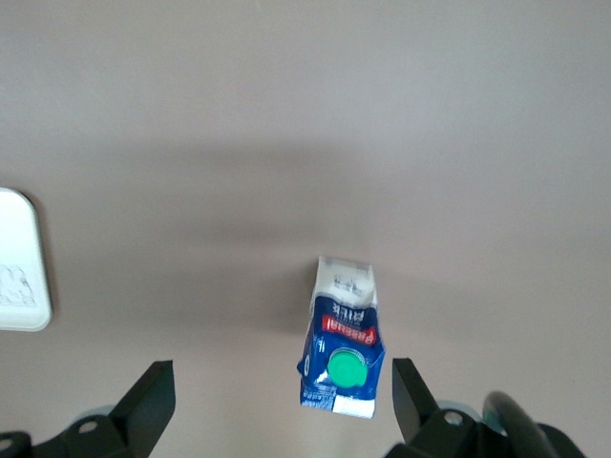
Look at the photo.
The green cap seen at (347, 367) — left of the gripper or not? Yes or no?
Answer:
no
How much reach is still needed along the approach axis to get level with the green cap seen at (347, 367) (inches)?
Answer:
6.7 inches
